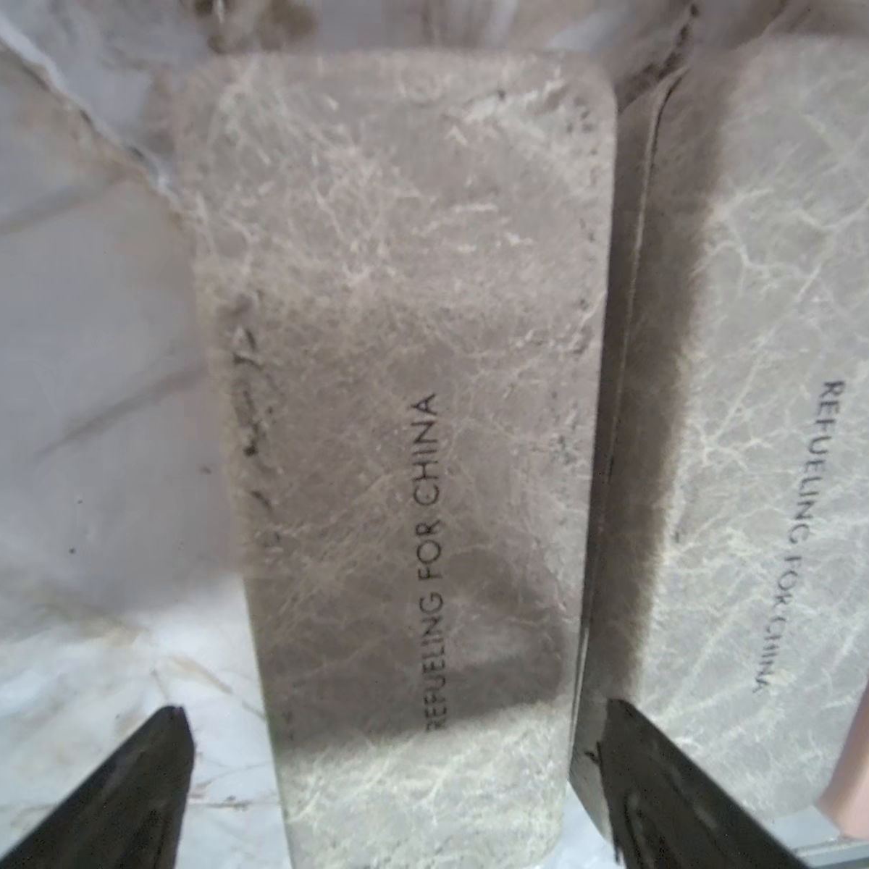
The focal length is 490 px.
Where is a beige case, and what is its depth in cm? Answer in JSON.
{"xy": [831, 173], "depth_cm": 7.6}
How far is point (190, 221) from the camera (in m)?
0.066
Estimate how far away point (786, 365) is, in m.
0.085
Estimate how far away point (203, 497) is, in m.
0.110
